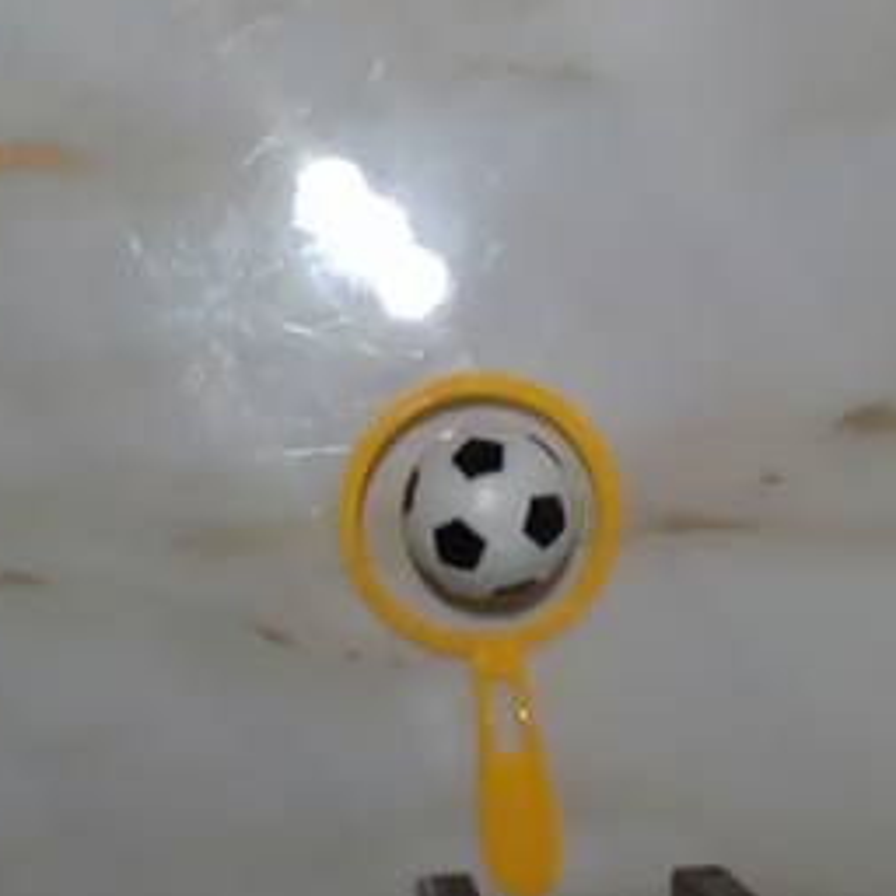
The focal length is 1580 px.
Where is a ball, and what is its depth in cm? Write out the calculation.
Pixel: (488, 484)
Edge pixels: (478, 432), (497, 599)
Size in pixels = sqrt((497 - 478)**2 + (599 - 432)**2) = 168 px
Actual size ~ 3.3 cm
Depth = focal length * actual size / size in pixels = 1580 * 3.3 / 168 = 31.0 cm
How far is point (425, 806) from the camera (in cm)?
34.0
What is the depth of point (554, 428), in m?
0.338
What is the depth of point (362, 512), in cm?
34.2
